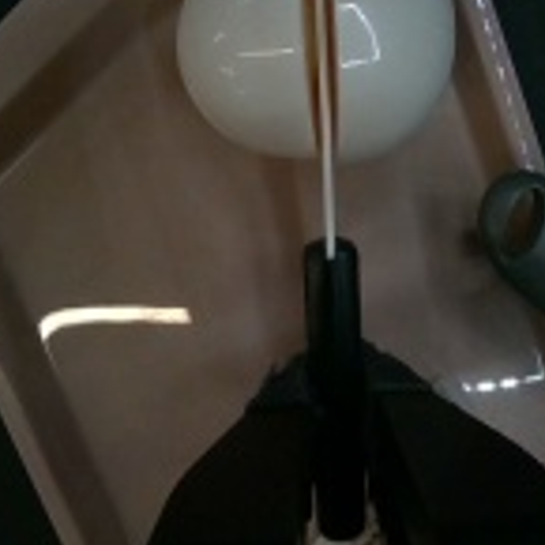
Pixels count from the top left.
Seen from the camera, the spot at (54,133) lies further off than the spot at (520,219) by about 1.5 inches.
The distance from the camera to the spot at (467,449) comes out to 3.5 inches.
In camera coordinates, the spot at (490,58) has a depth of 5.6 inches.
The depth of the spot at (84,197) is 6.5 inches.
